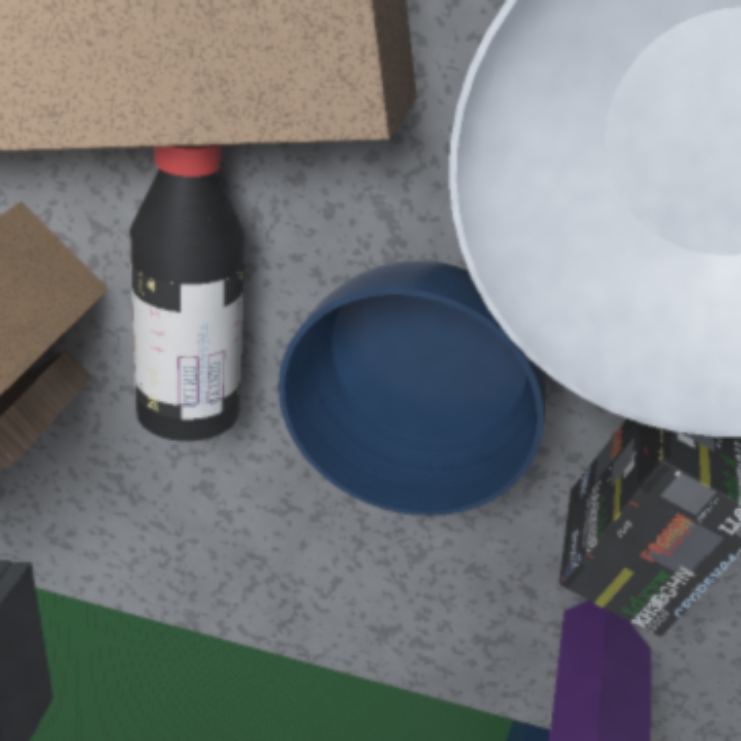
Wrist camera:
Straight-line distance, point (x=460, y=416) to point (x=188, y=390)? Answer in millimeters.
145

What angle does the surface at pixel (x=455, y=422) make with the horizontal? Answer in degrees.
0

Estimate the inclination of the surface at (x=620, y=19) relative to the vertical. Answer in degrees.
53

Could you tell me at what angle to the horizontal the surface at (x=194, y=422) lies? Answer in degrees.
28

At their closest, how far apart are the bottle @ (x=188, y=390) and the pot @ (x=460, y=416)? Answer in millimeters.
32

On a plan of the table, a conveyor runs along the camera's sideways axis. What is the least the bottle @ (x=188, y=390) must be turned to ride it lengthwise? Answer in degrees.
85

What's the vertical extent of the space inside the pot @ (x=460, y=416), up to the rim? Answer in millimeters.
52

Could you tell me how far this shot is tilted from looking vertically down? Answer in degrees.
34

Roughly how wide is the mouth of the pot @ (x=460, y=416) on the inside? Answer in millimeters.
126

